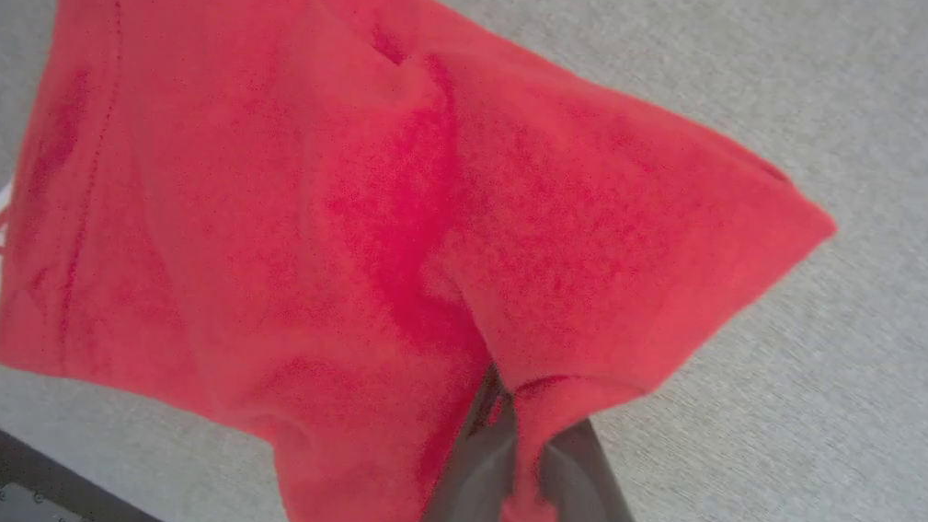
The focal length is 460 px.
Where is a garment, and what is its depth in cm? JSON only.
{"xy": [280, 297], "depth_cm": 13.6}
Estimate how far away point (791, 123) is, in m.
0.176
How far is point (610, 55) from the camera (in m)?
0.166
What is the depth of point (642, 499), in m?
0.186
